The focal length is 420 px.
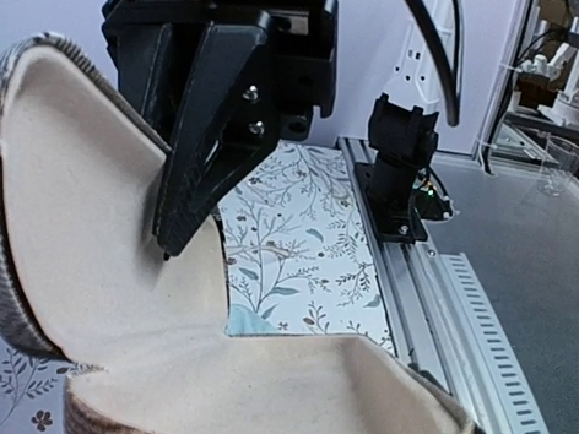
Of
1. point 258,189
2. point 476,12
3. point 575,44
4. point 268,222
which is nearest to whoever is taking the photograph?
point 268,222

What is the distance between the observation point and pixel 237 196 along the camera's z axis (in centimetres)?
54.2

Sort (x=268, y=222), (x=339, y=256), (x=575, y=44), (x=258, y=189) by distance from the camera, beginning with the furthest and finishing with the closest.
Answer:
(x=575, y=44), (x=258, y=189), (x=268, y=222), (x=339, y=256)

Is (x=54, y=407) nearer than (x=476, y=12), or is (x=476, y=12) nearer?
(x=54, y=407)

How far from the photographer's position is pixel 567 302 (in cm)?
43.9

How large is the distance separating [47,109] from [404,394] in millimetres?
91

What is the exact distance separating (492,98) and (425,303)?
0.49m

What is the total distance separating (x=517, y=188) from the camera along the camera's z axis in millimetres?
699

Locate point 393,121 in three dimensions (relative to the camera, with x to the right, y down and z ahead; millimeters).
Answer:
(126, -114, 487)

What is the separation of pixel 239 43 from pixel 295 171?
19.49 inches

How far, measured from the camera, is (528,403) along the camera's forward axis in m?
0.31

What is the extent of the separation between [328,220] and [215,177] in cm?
38.0

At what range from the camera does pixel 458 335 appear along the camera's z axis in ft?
1.25

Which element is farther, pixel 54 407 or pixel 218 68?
pixel 54 407

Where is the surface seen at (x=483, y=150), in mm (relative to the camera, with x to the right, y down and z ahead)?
(385, -126, 760)

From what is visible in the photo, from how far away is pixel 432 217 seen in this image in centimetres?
56.4

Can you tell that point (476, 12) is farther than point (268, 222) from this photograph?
Yes

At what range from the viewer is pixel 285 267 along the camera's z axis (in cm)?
43.9

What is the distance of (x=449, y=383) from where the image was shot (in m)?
0.33

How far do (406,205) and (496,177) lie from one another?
29.3 centimetres

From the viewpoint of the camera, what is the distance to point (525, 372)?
1.133ft

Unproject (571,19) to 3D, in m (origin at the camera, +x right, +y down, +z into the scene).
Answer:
(0.600, -0.402, 0.674)

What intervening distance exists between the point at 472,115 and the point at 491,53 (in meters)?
0.13
